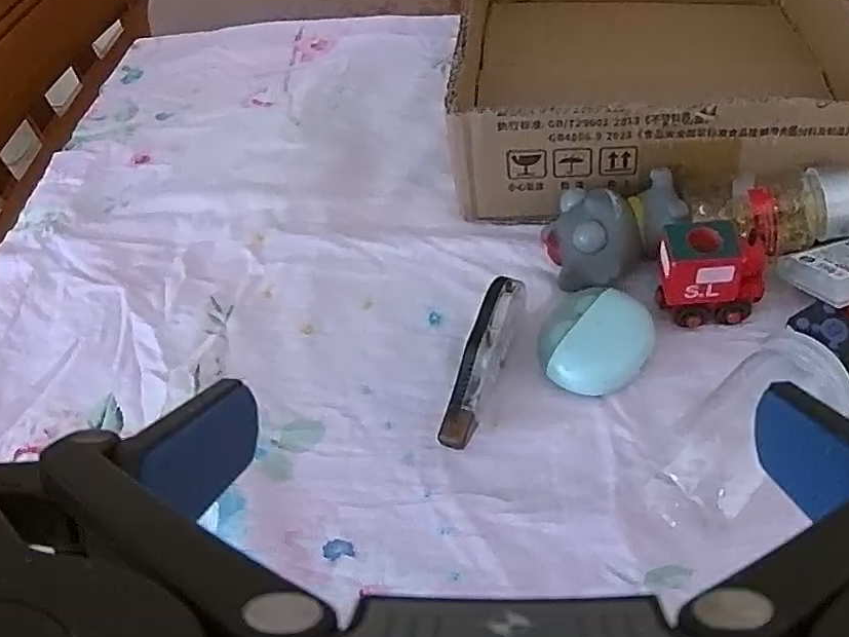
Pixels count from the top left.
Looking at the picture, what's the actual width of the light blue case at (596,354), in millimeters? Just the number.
51
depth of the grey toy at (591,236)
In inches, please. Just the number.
14.8
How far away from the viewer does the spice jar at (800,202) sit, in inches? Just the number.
14.8
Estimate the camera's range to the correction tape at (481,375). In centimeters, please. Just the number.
32.8
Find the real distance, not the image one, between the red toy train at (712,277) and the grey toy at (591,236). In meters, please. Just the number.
0.064
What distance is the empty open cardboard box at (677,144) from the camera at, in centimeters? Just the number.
39.5
